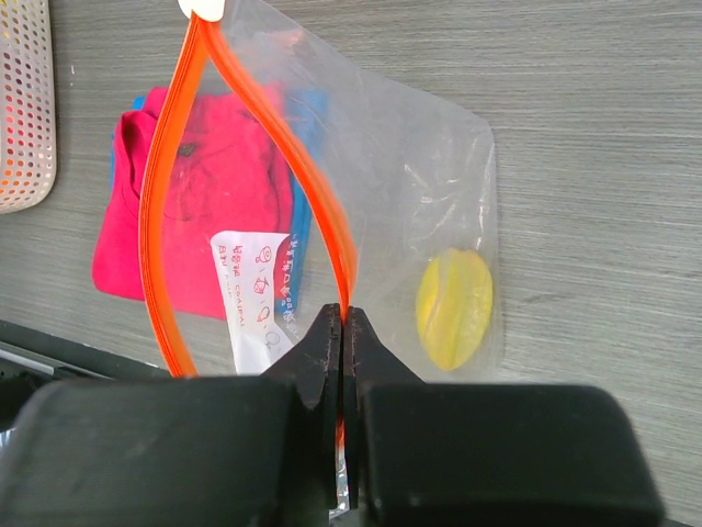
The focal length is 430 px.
Q1. please estimate depth for point column 521, row 502
No need to be exact.
A1. 0.03 metres

Q2. What's the range from the camera to point column 404, row 224? No need to be exact.
A2. 0.38 metres

Q3. Which of point column 217, row 344 and point column 34, row 336 is the camera farther from?
A3. Point column 34, row 336

Q4. How far into the scene is point column 174, row 19, counting from the camera? No need to be exact.
A4. 0.47 metres

Q5. Work out whether point column 355, row 327 or point column 230, row 161 is the more distant one.
A5. Point column 230, row 161

Q6. distance from point column 404, row 224 to point column 230, row 161? No need to be exact.
A6. 0.17 metres

Q7. For the log: distance between point column 217, row 344 and point column 174, row 19? No need to be exact.
A7. 0.36 metres

